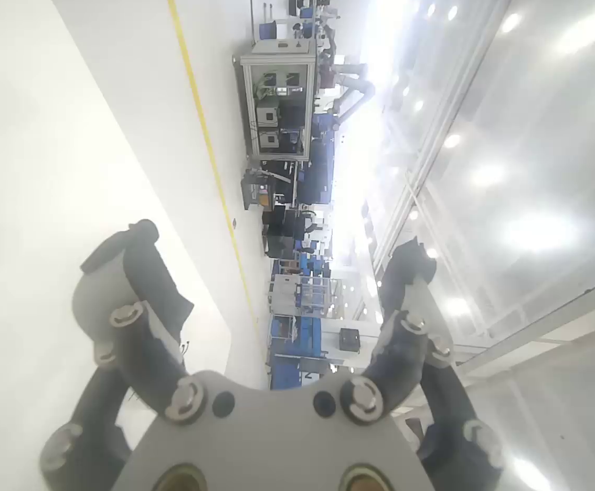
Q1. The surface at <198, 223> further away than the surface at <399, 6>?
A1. no

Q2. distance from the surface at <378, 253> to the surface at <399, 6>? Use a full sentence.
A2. Taking depth into account, the surface at <378, 253> and the surface at <399, 6> are 581 centimeters apart.

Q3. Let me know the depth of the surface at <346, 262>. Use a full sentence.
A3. Relative to the camera, the surface at <346, 262> sits at a depth of 706 centimeters.

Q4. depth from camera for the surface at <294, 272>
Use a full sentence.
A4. The surface at <294, 272> lies at roughly 622 centimeters from the camera.

